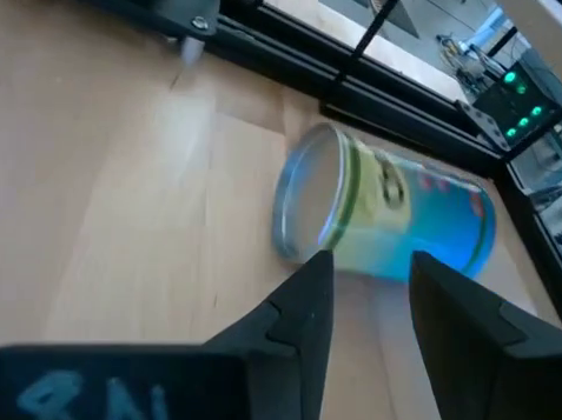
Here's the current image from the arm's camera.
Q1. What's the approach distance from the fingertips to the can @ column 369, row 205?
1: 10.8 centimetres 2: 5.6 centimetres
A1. 2

